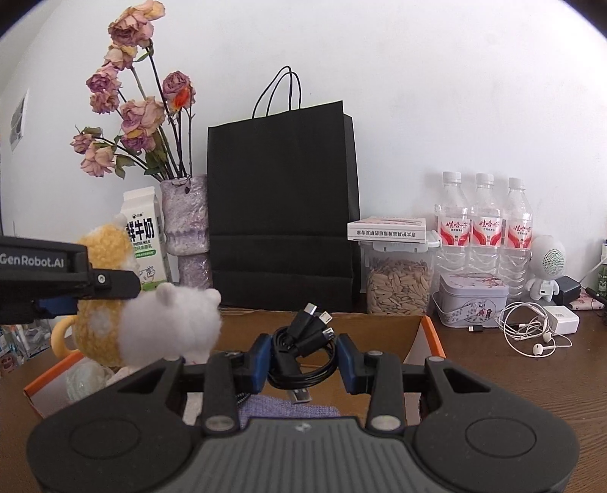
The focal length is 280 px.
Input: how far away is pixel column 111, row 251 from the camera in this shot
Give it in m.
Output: Close to 0.160 m.
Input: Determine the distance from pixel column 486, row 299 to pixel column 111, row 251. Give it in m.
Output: Estimated: 0.440 m.
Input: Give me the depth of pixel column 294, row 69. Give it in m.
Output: 0.449 m.
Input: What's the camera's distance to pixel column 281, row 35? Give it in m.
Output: Around 0.429 m.
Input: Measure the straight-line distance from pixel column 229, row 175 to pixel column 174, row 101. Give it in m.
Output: 0.165 m or so.
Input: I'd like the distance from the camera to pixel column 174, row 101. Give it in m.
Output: Its depth is about 0.309 m.
